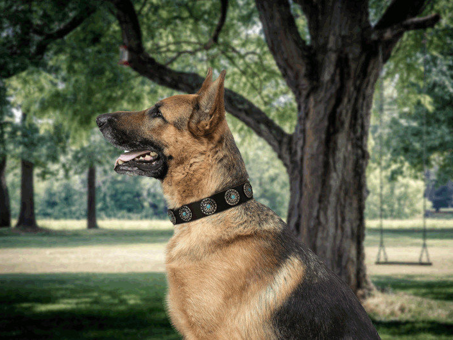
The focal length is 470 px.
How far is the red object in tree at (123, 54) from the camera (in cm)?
810.2
